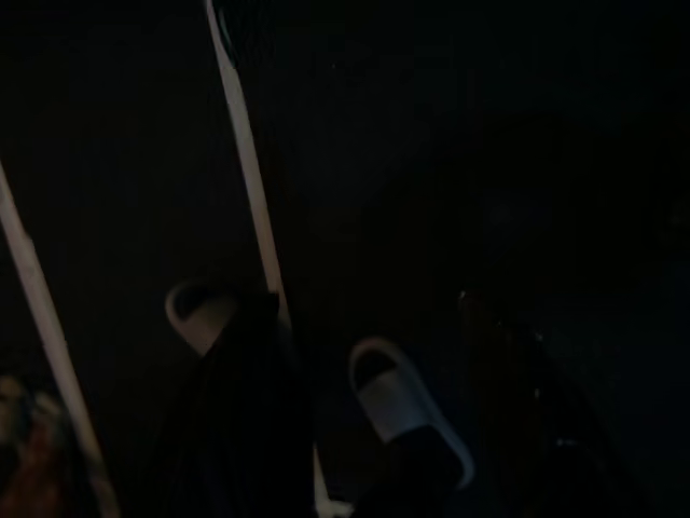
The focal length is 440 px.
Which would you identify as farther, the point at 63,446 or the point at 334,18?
the point at 63,446

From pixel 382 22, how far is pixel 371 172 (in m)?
0.135

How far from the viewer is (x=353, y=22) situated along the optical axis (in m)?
0.406

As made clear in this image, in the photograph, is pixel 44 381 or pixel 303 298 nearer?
pixel 303 298

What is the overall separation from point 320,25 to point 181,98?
0.181m

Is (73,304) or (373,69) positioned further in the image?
(73,304)

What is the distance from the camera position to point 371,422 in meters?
0.520

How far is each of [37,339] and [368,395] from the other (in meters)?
0.541

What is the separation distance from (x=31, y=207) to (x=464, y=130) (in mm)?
597

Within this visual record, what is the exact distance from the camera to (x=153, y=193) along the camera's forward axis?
532 millimetres

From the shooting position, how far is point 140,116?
0.514 m

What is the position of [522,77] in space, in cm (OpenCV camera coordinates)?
(14.7, -15.4, 37.1)

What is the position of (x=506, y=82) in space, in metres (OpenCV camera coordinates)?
(0.135, -0.151, 0.376)

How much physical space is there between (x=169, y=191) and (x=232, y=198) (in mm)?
87

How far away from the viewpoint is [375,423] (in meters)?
0.497

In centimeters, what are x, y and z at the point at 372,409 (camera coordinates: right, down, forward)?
(2.6, 17.1, 49.7)

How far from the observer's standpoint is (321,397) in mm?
528

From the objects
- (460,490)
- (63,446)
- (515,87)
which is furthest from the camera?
(63,446)

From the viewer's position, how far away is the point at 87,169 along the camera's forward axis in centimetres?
56.2

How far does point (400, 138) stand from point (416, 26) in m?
0.097

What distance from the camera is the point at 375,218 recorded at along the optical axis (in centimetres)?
44.4

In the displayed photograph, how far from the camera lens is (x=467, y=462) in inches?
19.61

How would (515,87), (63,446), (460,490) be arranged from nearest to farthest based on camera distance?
(515,87)
(460,490)
(63,446)
